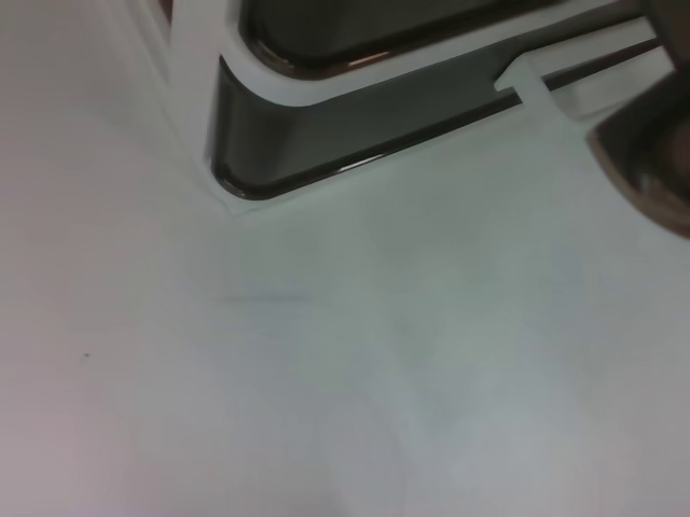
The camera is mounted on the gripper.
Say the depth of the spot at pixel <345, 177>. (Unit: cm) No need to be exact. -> 27 cm
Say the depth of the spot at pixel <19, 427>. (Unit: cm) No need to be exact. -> 24 cm
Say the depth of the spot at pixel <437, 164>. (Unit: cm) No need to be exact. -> 28 cm
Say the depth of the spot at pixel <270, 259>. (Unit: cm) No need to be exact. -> 27 cm
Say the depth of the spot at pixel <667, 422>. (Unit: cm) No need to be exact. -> 29 cm
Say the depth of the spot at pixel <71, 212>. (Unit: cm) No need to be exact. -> 26 cm
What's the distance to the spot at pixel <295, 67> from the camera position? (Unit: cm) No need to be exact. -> 17 cm
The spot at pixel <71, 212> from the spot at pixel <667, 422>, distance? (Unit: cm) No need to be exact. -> 26 cm
